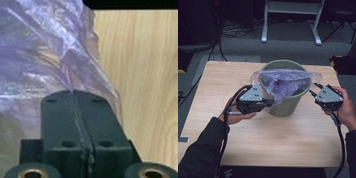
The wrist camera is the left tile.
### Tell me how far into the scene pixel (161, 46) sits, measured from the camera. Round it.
47 cm.

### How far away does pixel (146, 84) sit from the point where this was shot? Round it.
42 cm.

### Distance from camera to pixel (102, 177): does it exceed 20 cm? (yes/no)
No.

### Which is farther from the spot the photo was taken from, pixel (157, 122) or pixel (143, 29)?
That's pixel (143, 29).

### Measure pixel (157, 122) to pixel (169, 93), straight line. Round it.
Roughly 5 cm in a straight line.

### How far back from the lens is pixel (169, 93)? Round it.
Around 41 cm.

